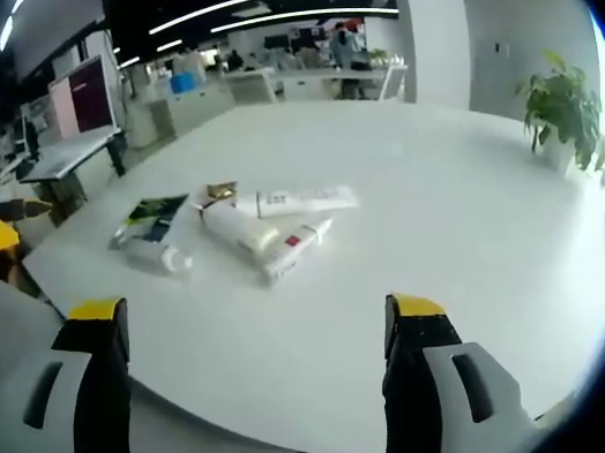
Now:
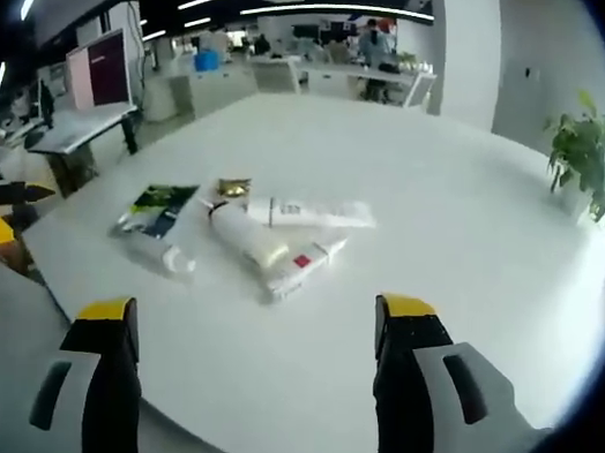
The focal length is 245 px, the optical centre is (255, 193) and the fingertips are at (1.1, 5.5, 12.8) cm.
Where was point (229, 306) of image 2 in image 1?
[226, 293]
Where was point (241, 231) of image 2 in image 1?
[232, 223]
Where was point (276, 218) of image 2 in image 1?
[264, 210]
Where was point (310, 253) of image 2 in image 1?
[299, 233]
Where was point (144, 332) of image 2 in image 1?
[139, 329]
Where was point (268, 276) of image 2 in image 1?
[262, 260]
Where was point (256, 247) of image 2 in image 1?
[249, 235]
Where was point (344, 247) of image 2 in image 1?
[331, 226]
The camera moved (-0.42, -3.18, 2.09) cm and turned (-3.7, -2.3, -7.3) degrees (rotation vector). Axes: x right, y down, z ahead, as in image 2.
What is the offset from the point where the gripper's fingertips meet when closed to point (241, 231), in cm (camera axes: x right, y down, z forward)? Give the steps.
Same point in image 1: (232, 223)
Lens distortion: small
Without the rotation = (232, 223) rotated by (3.7, 2.3, 7.3) degrees = (239, 205)
Shift in y = 205 - 231 = -26 px
Pixels from centre = 205 - 193 = 12 px
Depth = (focal length · move down - pixels from centre · move ahead) / shift = (245 · (-3.18) - 12 · 2.09) / (-26) = (-779.1 - 25.08) / (-26) = -804.18 / (-26) = 30.9 cm
Right of the camera = (x - centre x) · depth / focal length = (241 - 255) · 30.9 / 245 = -1.8 cm
Down from the camera = (y - centre y) · depth / focal length = (231 - 193) · 30.9 / 245 = 4.8 cm
From the fingertips = (right, down, depth) - fingertips = (-1.8, 4.8, 30.9) - (1.1, 5.5, 12.8) = (-2.9, -0.7, 18.1) cm
If I closed now, would that point be between the fingertips? no
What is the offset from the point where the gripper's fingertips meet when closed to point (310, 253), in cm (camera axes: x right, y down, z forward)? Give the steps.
Same point in image 1: (299, 233)
Lens distortion: small
Without the rotation = (299, 233) rotated by (3.7, 2.3, 7.3) degrees = (304, 223)
Shift in y = 223 - 253 = -30 px
Pixels from centre = 223 - 193 = 30 px
Depth = (focal length · move down - pixels from centre · move ahead) / shift = (245 · (-3.18) - 30 · 2.09) / (-30) = (-779.1 - 62.7) / (-30) = -841.8 / (-30) = 28.1 cm
Right of the camera ≈ 6.5 cm
Down from the camera ≈ 7.1 cm
From the fingertips = (right, down, depth) - fingertips = (6.5, 7.1, 28.1) - (1.1, 5.5, 12.8) = (5.4, 1.6, 15.3) cm
If I closed now, would that point be between the fingertips? no
